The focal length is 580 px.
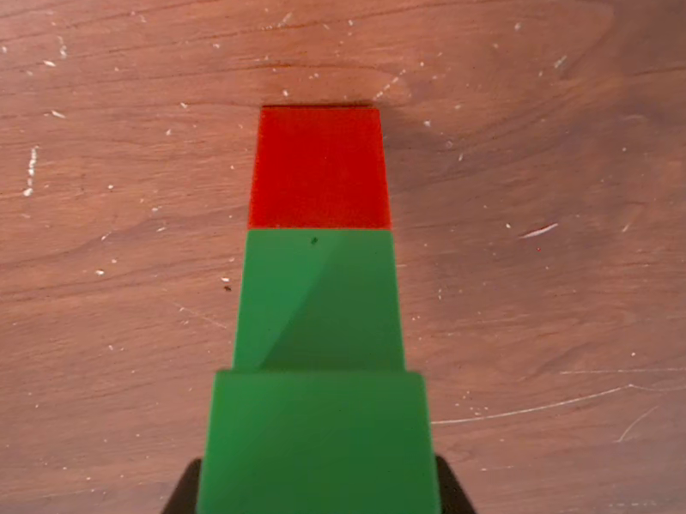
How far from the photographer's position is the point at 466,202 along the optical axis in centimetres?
19.4

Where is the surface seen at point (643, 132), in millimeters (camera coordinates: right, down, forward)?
(92, -37, 177)

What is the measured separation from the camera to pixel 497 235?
21.0 cm

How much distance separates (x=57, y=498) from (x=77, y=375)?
0.510ft

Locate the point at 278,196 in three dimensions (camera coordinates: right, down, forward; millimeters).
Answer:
(-15, -14, 130)

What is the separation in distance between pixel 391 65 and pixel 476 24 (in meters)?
0.02

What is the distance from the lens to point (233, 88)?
0.15m

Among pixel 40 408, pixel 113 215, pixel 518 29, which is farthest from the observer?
pixel 40 408

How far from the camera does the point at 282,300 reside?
11.1 centimetres

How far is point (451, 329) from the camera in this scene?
0.26 metres

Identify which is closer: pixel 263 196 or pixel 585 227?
pixel 263 196

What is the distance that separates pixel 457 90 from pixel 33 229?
13.6 cm

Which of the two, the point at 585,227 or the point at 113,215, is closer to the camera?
the point at 113,215

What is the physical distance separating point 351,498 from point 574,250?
16.9 cm

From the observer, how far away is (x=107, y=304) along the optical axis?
216 mm

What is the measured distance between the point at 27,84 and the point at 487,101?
12.2cm

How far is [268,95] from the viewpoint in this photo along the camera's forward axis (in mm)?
150

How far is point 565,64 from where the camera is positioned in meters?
0.15

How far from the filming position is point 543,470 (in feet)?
1.40

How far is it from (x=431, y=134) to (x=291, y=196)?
57 mm

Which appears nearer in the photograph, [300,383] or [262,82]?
[300,383]

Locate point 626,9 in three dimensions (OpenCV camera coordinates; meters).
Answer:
(0.071, -0.059, 0.142)

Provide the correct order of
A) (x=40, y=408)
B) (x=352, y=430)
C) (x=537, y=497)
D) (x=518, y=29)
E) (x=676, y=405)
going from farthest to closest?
(x=537, y=497)
(x=676, y=405)
(x=40, y=408)
(x=518, y=29)
(x=352, y=430)
